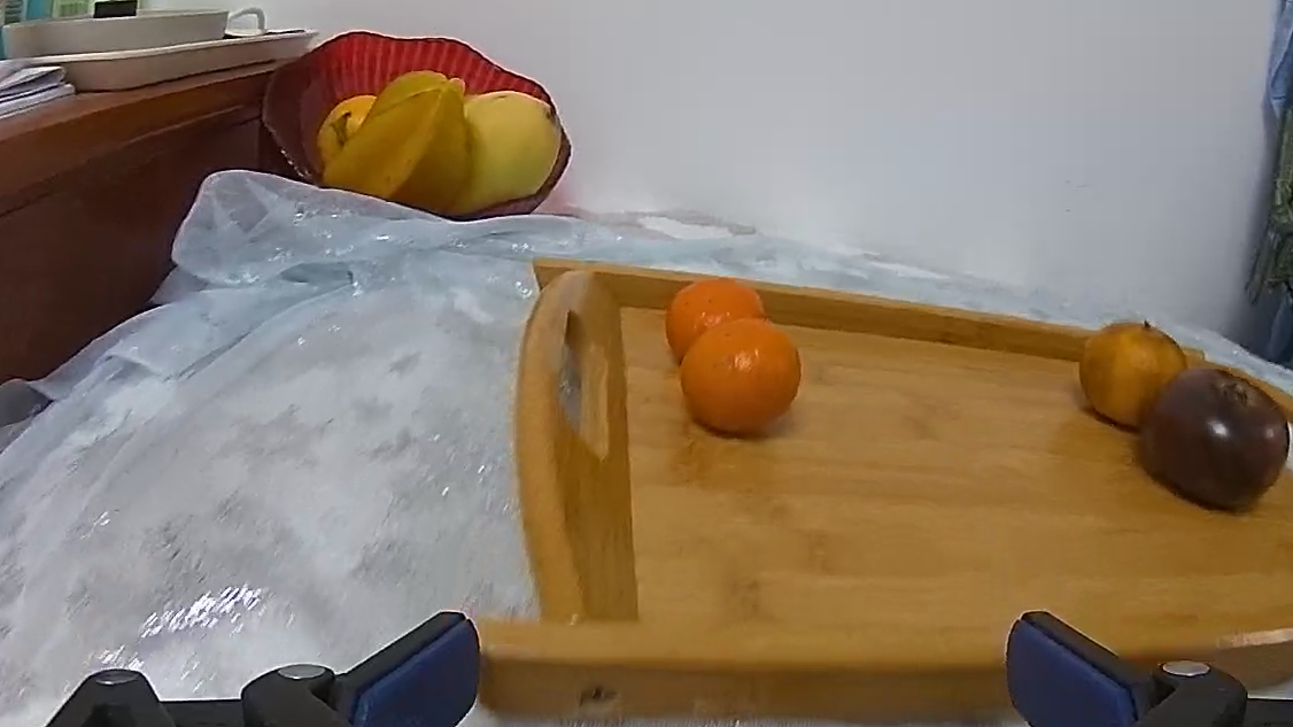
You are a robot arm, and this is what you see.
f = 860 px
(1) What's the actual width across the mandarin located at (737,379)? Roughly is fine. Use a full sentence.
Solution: The estimated width of the mandarin located at (737,379) is 0.04 m.
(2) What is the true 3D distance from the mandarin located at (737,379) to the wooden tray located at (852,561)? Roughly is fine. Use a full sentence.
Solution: Measured in 3D, the distance from the mandarin located at (737,379) to the wooden tray located at (852,561) is 0.08 m.
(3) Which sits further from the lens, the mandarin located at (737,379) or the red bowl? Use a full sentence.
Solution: Between the mandarin located at (737,379) and the red bowl, the one that lies farther from the camera is the red bowl.
